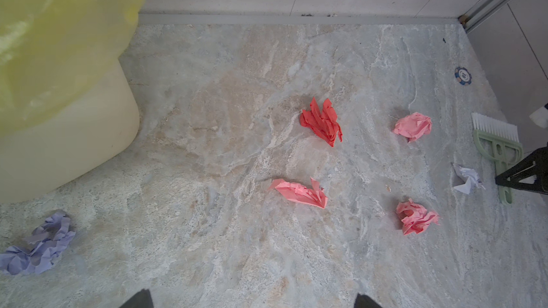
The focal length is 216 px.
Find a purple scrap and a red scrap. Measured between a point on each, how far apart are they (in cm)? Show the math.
Purple scrap: at (36, 247), depth: about 22.6 cm
Red scrap: at (321, 126), depth: about 33.4 cm
Gap across the image: about 36.0 cm
Depth gap = 33.4 - 22.6 = 10.8 cm
Straight-line distance = sqrt(gap across the image^2 + depth gap^2) = sqrt(36.0^2 + 10.8^2) = 37.6 cm
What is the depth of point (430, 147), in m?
0.39
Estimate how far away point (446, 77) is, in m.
0.44
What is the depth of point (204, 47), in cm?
34.0
